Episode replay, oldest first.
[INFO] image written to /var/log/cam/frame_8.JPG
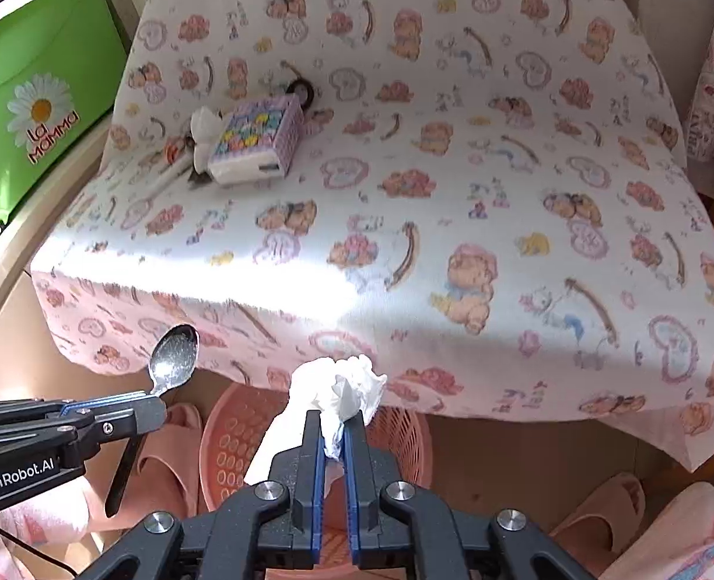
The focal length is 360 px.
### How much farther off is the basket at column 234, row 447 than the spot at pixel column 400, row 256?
203 mm.

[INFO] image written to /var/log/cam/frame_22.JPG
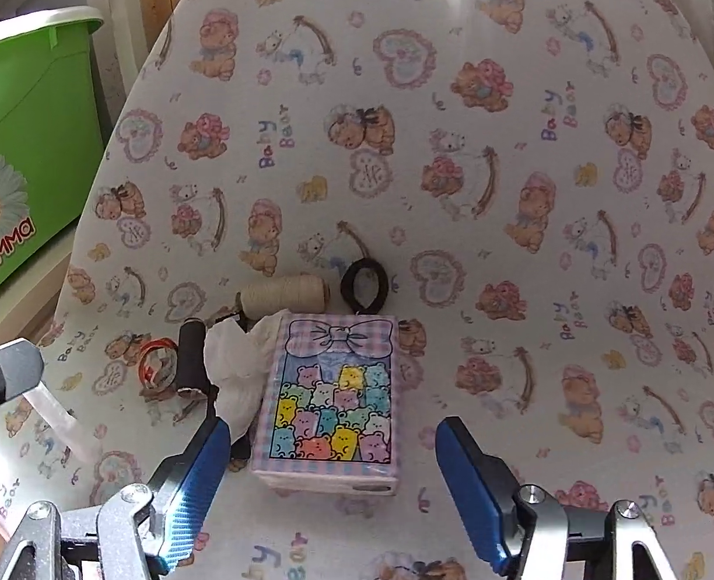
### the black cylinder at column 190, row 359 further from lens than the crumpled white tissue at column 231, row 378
Yep.

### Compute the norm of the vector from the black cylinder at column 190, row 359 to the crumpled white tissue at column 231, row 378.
42 mm.

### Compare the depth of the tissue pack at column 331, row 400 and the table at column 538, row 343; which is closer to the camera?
The tissue pack.

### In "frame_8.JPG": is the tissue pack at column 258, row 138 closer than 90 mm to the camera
Nope.

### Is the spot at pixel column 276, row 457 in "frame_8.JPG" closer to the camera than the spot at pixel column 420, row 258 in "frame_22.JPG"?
Yep.

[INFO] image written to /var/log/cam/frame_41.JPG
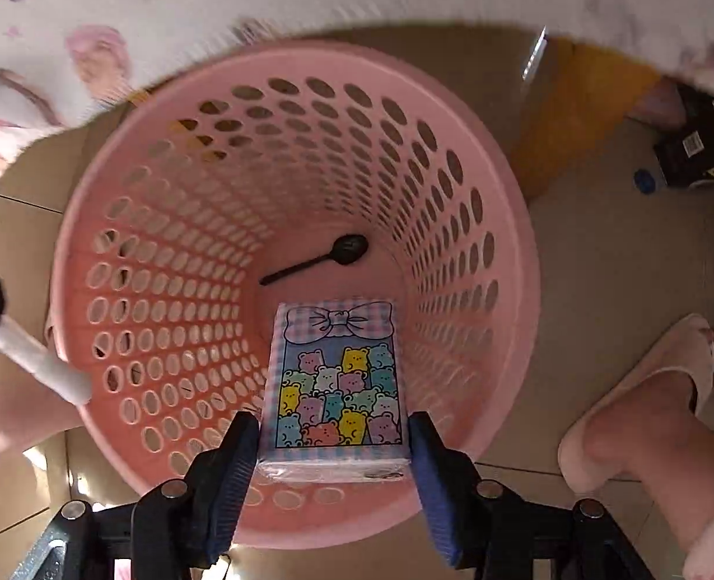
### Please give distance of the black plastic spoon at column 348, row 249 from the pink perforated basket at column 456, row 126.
215 mm.

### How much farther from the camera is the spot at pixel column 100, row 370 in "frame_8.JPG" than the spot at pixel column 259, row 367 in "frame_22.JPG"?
218 mm.

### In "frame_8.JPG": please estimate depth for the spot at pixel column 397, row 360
160 mm.

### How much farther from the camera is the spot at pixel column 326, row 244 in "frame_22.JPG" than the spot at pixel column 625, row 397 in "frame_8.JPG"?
87 mm.

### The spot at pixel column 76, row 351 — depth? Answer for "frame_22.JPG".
195 mm.

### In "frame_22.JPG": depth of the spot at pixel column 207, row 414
152 mm.

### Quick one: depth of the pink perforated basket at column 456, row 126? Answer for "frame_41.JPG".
139 mm.

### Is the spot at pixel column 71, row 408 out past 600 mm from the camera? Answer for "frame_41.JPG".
Nope.

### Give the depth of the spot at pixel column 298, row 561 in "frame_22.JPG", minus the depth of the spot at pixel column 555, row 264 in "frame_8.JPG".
-55 mm.

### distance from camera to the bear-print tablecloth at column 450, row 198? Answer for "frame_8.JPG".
193 mm.

